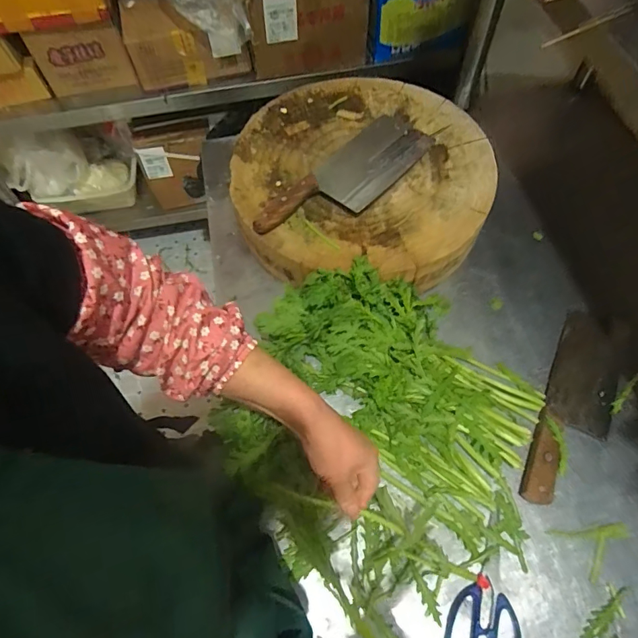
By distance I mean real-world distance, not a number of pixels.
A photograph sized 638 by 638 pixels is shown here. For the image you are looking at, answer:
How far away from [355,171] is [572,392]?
441 millimetres

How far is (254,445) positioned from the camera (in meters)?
0.51

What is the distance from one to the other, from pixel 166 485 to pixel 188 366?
141mm

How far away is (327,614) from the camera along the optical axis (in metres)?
0.49

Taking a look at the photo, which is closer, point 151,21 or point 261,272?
point 261,272

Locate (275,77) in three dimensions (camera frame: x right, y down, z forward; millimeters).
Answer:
(-116, -647, 1167)

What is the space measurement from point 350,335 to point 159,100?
0.96m

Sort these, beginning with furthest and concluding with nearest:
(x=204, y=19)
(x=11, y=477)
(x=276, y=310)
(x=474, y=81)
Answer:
(x=204, y=19)
(x=474, y=81)
(x=276, y=310)
(x=11, y=477)

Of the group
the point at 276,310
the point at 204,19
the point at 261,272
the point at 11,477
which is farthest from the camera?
the point at 204,19

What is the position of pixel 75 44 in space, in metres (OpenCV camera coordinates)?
(-0.595, -0.669, 1.060)

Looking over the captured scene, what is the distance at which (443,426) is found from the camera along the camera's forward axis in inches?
21.95

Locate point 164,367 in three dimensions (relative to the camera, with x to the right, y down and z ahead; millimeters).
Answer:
(-138, 43, 389)

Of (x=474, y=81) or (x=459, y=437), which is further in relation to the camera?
(x=474, y=81)

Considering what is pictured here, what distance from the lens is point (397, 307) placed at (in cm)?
63.3

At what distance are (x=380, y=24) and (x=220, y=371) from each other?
1092 mm

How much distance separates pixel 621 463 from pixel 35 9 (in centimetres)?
142.2

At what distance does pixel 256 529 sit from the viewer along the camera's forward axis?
442 millimetres

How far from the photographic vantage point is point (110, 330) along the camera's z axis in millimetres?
356

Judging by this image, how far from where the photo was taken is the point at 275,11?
99.5 centimetres

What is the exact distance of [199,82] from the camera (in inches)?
45.26

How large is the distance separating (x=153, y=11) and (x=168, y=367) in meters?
1.03

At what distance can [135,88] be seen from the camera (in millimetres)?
1143

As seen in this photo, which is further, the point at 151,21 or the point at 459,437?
the point at 151,21
